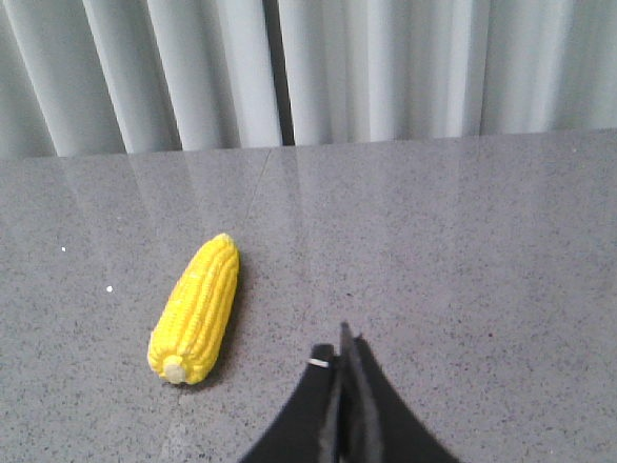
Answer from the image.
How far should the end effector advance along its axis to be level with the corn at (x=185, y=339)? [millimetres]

222 millimetres

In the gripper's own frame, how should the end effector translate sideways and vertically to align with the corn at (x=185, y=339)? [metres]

Left: 0.109 metres, down: 0.124 metres

